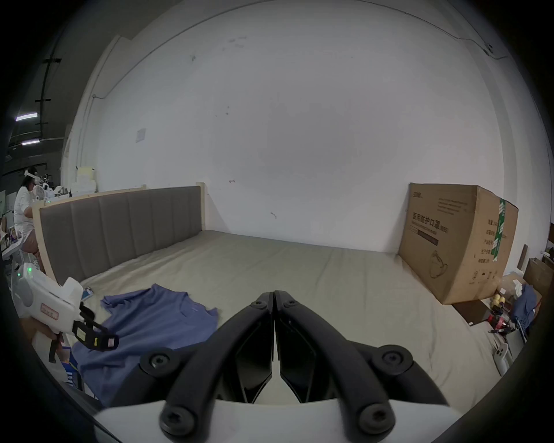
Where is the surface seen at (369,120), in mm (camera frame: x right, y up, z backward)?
(607, 667, -835)

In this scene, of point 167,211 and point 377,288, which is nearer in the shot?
point 377,288

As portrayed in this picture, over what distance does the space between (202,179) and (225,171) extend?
9.12 inches

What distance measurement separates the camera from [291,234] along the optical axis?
1.137 m

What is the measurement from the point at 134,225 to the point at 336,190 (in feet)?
3.959

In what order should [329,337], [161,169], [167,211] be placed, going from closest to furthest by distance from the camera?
[329,337] < [167,211] < [161,169]

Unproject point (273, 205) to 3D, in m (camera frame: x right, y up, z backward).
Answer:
(-0.026, 0.116, -1.126)

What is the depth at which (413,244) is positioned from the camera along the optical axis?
0.765m

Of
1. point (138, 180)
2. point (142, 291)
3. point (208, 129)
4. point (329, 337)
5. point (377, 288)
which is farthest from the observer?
point (138, 180)

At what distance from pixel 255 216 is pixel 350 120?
3.086ft

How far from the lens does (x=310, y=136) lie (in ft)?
3.163

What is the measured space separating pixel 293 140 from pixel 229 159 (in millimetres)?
491

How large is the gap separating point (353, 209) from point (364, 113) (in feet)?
2.181

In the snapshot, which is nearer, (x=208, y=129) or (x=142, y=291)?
(x=142, y=291)

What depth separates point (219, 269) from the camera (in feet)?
2.253

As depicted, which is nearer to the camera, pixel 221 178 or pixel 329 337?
pixel 329 337

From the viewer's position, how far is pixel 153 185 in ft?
4.553

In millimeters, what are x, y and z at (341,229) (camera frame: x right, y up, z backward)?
(428, -51, -1044)

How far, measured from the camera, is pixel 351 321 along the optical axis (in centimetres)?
41.4

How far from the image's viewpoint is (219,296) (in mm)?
510

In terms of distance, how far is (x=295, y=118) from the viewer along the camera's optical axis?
95.9cm

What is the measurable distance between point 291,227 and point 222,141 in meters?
0.840

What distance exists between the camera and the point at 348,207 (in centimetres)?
100.2
